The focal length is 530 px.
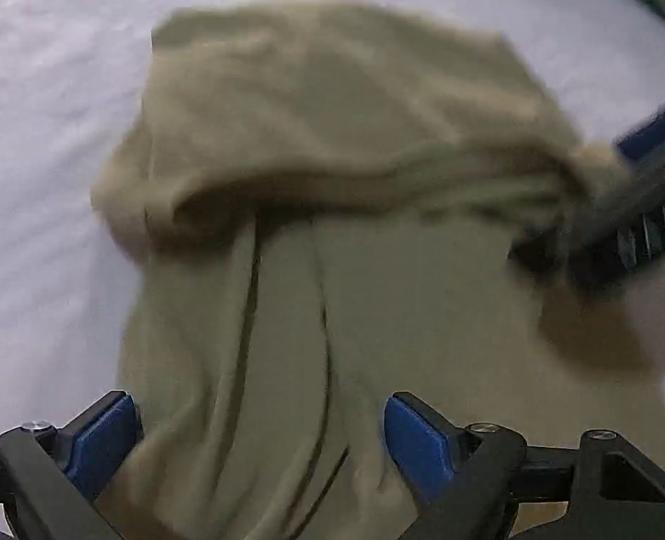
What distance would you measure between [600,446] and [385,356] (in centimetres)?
9.9

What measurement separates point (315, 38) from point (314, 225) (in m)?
0.114

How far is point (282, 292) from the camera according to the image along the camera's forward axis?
19.4 cm

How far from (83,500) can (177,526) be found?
74mm

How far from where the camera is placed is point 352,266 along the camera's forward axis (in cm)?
20.5

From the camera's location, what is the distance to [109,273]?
0.650 feet

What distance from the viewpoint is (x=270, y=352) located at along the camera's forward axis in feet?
0.589

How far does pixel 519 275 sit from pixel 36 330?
0.191m

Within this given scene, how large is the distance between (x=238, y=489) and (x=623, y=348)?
0.159 m

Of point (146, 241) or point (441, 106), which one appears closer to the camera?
point (146, 241)

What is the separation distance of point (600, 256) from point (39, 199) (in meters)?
0.227

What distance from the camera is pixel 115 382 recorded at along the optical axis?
0.170 meters

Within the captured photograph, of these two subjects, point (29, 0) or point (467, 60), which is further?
point (29, 0)

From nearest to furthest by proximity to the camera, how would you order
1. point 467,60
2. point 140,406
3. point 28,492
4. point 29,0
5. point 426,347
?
1. point 28,492
2. point 140,406
3. point 426,347
4. point 467,60
5. point 29,0

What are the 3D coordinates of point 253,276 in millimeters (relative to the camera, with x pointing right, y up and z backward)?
(-29, -2, -196)

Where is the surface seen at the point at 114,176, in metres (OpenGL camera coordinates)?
(-0.088, 0.039, -0.205)

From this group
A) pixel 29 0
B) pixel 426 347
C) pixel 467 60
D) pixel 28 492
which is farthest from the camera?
pixel 29 0

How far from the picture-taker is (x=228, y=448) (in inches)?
6.16

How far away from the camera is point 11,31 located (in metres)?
0.331

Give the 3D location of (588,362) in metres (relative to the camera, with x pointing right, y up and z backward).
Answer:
(0.100, -0.035, -0.190)

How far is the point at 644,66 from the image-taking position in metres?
0.374

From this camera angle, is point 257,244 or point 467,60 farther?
point 467,60

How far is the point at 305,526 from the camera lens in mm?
140
